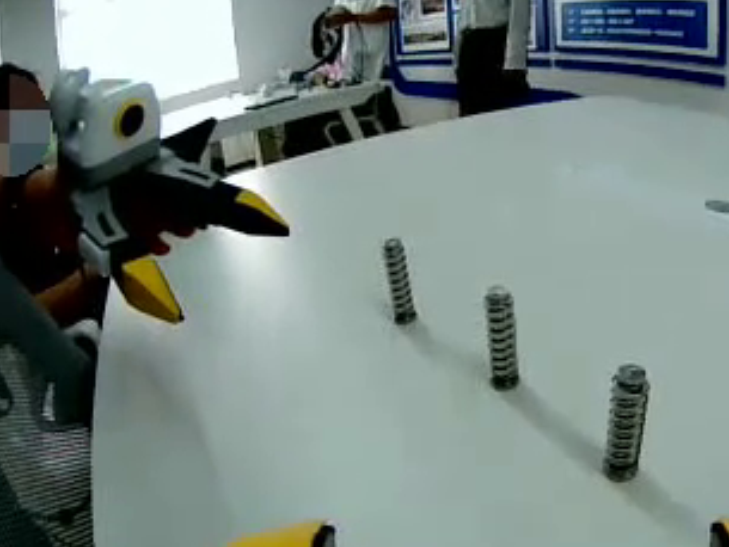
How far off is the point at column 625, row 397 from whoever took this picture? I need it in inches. 6.6in
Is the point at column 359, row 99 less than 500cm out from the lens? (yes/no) yes
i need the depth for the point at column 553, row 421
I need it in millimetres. 229mm
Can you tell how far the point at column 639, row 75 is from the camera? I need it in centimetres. 212.8cm
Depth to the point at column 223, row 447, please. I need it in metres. 0.265m
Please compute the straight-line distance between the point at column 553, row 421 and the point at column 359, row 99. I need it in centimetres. 223.1cm
